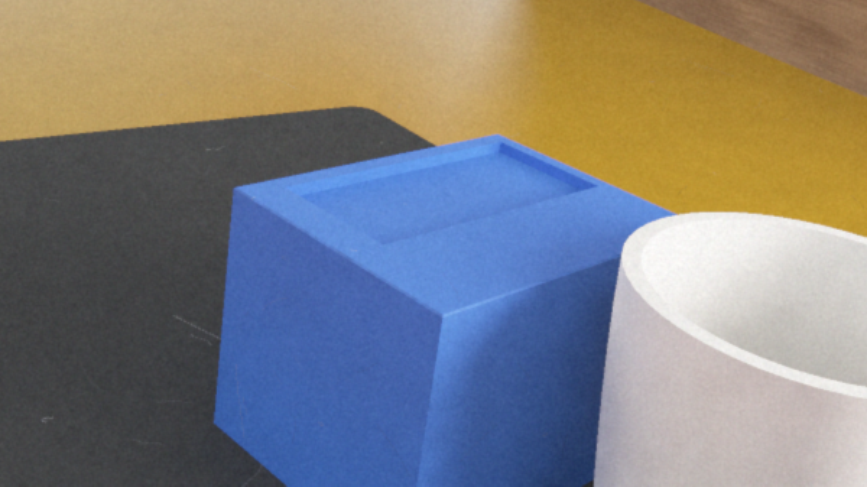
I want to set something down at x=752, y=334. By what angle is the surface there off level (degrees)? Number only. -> 85
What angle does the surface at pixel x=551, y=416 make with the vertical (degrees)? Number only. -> 0
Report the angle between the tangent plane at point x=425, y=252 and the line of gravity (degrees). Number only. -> 90
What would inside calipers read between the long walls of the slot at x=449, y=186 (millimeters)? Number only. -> 43
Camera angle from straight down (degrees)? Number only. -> 66
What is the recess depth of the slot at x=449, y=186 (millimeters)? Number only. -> 4
